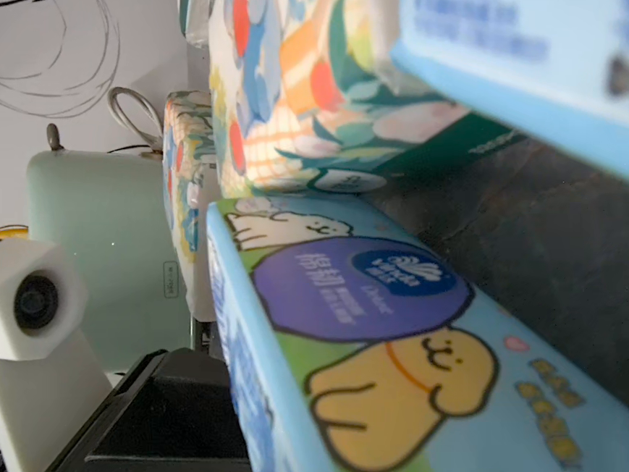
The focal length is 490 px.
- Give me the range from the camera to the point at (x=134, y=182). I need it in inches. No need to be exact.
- 23 inches
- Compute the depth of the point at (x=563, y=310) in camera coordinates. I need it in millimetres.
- 105 millimetres
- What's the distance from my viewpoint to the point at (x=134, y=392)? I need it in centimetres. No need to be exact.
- 22 centimetres
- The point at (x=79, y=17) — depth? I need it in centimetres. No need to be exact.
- 77 centimetres
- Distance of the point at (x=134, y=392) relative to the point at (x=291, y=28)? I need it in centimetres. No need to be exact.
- 17 centimetres
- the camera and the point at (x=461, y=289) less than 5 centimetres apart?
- No
